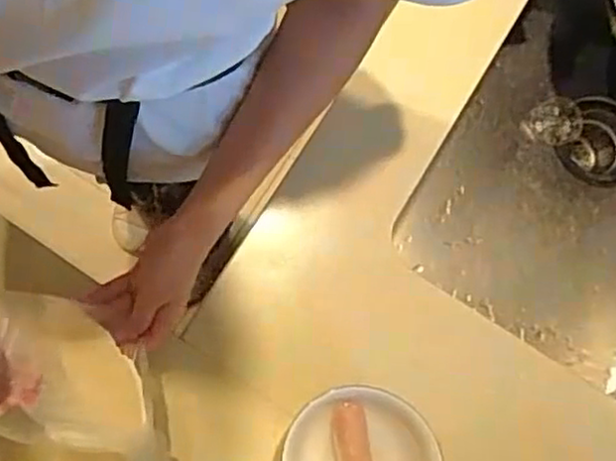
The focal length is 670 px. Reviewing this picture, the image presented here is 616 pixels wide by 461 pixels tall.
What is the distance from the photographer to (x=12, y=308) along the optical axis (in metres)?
0.548

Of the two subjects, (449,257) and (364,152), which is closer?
(364,152)

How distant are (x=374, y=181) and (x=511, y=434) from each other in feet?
0.817

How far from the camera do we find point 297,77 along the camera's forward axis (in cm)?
48.4

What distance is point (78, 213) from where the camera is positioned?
1368 mm

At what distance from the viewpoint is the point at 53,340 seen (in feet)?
1.807

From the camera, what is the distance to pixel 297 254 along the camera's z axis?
0.659m

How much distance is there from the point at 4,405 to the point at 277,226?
0.954ft

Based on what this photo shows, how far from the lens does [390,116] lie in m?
0.676

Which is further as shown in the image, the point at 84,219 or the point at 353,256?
the point at 84,219

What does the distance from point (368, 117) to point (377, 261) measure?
0.142 meters

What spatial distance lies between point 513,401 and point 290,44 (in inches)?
14.85

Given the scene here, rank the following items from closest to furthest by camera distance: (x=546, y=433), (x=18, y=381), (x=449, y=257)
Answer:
(x=18, y=381), (x=546, y=433), (x=449, y=257)

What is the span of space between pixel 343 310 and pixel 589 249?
392 mm

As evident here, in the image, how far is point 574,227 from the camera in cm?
90.1

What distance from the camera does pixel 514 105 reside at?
0.926 m

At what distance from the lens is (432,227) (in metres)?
0.866

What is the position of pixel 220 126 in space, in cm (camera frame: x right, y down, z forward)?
(-7.0, -8.4, 53.0)

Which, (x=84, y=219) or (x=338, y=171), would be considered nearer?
(x=338, y=171)

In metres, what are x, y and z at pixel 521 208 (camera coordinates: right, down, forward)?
(0.260, -0.031, 0.896)

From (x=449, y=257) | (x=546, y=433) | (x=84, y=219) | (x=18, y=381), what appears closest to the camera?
(x=18, y=381)

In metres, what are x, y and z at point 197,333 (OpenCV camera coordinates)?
(-0.104, 0.095, 0.629)

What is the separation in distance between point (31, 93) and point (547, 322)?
0.658 metres
